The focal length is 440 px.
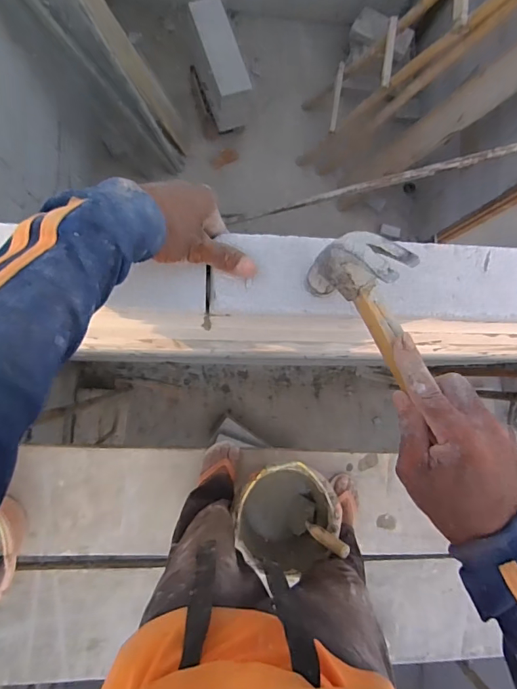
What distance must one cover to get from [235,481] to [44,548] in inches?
22.86

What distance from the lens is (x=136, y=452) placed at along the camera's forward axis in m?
1.322

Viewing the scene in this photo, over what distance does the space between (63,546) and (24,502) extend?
172 mm

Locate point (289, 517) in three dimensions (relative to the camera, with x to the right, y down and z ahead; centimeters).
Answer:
(9.4, 52.1, 132.1)

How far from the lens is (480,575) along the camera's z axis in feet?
0.983

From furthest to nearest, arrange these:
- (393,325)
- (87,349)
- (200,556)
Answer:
(87,349) → (200,556) → (393,325)

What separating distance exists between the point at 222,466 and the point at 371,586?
1.991 feet

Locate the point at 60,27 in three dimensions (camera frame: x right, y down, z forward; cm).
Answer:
(-102.2, -164.2, 225.2)

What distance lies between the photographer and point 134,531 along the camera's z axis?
132.2 centimetres

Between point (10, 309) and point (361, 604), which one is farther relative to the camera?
point (361, 604)

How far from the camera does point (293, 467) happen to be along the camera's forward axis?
112.1 centimetres

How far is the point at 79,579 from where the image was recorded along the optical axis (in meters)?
1.290

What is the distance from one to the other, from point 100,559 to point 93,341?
652mm

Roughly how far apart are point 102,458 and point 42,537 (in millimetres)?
275

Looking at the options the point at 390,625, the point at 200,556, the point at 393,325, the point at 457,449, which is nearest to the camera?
the point at 457,449

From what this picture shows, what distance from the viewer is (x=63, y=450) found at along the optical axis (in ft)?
4.240

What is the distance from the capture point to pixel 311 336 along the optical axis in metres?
1.586

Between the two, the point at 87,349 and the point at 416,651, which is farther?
the point at 416,651

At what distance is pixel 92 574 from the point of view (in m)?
1.294

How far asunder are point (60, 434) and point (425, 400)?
1.875m

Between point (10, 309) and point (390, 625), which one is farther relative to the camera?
point (390, 625)

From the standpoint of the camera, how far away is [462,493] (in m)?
0.297

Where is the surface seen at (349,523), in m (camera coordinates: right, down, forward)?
(0.264, 0.520, 1.270)
